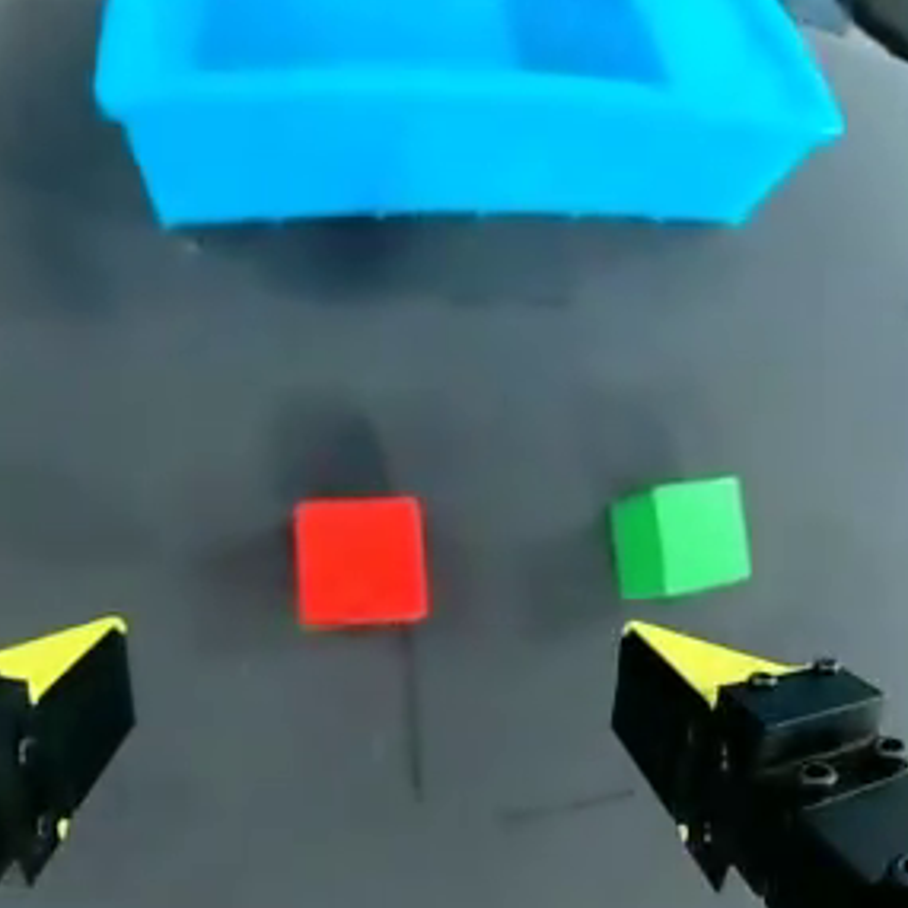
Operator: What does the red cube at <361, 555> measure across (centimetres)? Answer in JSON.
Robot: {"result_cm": 3.2}
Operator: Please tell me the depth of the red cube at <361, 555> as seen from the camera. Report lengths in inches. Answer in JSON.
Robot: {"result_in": 6.3}
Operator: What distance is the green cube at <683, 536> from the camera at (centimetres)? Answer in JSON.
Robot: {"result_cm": 16.7}
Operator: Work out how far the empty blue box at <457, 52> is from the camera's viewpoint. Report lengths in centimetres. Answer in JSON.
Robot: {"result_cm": 25.0}
